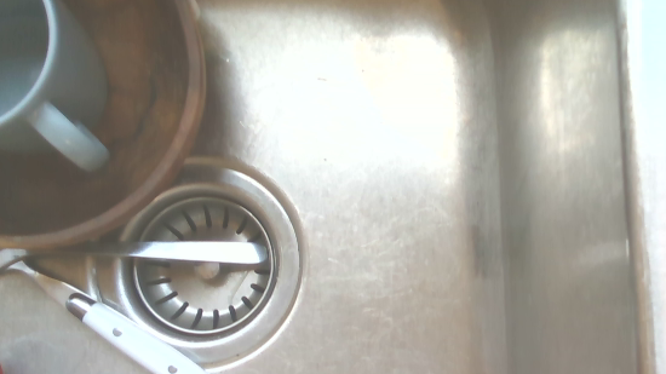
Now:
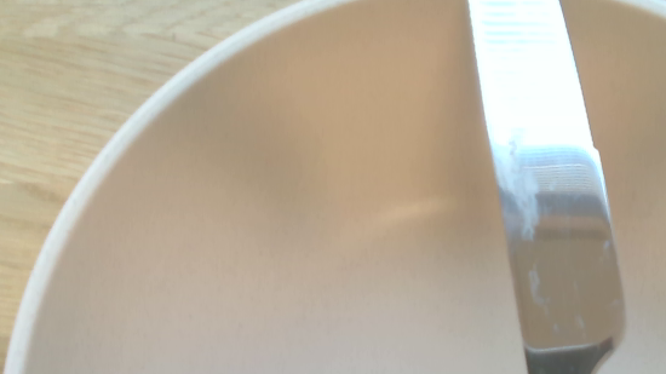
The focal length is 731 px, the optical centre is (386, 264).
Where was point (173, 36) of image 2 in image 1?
out of view
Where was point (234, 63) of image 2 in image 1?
out of view
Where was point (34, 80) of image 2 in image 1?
out of view
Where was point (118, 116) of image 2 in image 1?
out of view
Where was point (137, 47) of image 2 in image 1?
out of view
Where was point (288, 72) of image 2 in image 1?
out of view
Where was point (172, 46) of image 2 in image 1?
out of view
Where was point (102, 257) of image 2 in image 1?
out of view
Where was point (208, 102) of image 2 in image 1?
out of view
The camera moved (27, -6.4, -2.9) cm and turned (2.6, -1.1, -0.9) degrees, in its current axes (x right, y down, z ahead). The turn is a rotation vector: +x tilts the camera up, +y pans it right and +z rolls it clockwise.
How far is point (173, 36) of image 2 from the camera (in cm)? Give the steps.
Same point in image 1: out of view, so can't triangulate
Depth by eye ≈ 27.0 cm
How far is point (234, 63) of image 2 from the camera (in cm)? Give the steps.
Same point in image 1: out of view, so can't triangulate
Depth by eye ≈ 16.9 cm
